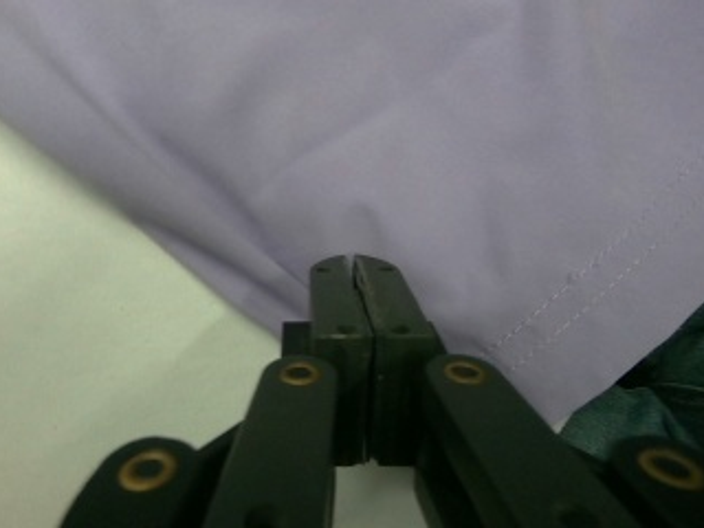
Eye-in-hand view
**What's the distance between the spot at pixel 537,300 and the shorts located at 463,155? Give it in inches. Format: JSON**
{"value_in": 1.4}

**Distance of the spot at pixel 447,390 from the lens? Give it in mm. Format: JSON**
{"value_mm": 66}

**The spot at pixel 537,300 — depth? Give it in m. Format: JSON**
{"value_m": 0.104}

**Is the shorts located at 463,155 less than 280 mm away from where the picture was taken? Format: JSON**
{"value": true}

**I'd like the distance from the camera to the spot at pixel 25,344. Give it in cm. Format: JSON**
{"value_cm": 10.4}

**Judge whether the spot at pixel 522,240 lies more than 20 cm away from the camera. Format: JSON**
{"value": false}

